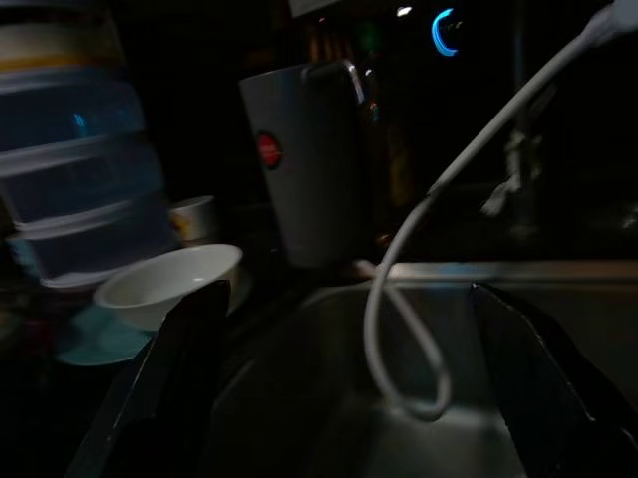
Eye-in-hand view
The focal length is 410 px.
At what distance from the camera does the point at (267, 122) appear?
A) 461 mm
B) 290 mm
A
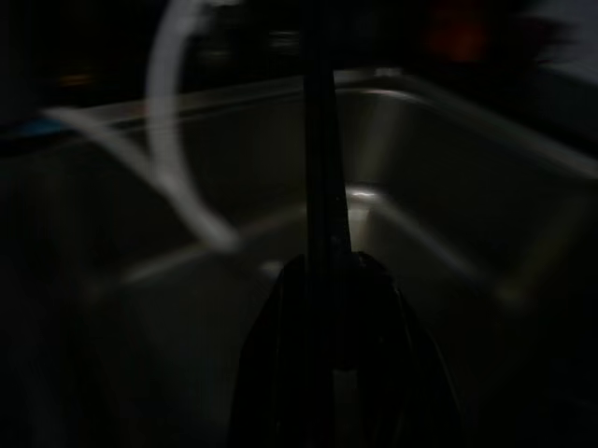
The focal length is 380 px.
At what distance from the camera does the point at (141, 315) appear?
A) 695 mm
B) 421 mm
B
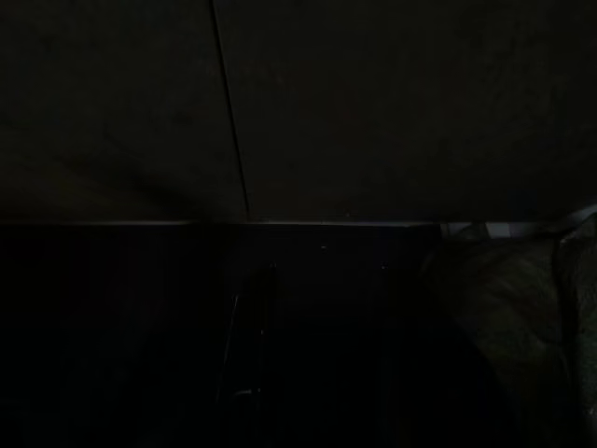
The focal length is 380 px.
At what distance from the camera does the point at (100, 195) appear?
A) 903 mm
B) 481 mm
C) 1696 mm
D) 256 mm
B
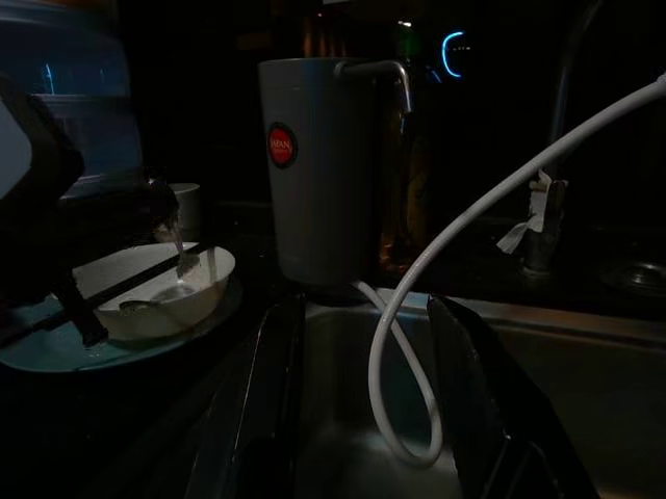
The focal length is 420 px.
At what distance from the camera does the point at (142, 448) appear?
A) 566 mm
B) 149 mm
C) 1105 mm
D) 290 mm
D
